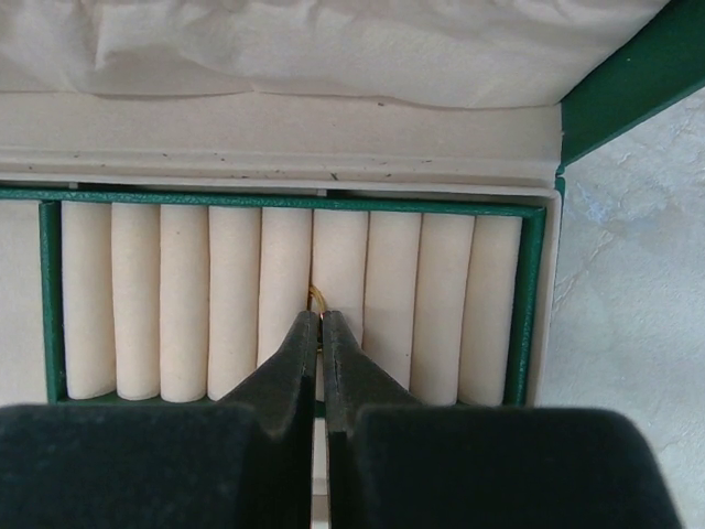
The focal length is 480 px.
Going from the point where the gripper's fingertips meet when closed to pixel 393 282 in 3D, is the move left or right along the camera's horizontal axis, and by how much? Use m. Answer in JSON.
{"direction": "right", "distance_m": 0.023}

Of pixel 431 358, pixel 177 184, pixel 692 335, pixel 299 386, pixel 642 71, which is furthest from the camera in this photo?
pixel 692 335

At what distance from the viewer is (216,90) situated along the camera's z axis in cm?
12.9

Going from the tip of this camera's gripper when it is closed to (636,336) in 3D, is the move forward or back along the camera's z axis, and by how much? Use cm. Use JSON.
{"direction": "forward", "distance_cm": 6.7}

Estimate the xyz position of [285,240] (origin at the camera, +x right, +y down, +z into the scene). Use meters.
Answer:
(-0.020, -0.007, 0.144)

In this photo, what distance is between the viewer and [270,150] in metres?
0.135

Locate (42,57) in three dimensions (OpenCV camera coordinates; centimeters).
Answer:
(-7.1, -4.7, 10.5)

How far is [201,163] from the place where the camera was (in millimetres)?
135

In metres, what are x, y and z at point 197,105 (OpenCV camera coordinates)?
(-0.044, -0.045, 0.132)

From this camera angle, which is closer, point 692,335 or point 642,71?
point 642,71

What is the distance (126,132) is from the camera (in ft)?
0.433

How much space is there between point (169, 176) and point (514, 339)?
0.379 ft

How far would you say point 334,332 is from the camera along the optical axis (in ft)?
0.397

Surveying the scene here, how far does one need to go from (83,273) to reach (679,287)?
0.235m

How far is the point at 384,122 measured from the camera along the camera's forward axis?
0.447 ft

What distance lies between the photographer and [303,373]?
94mm

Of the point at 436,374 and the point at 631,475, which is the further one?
the point at 436,374

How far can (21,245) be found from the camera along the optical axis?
151 mm

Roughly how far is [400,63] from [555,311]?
0.470ft

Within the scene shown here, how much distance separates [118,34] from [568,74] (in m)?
0.105

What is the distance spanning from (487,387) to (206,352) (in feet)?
0.297

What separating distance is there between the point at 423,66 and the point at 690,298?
17.6 centimetres

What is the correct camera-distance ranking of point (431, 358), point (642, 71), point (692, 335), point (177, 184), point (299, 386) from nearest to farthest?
point (299, 386) < point (642, 71) < point (177, 184) < point (431, 358) < point (692, 335)

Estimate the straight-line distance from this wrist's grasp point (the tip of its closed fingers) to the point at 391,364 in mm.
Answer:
27

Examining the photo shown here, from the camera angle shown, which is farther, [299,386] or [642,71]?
[642,71]

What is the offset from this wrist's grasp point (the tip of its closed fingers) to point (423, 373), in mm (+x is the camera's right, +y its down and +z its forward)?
(33, 17, 5)

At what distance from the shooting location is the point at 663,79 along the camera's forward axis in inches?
4.02
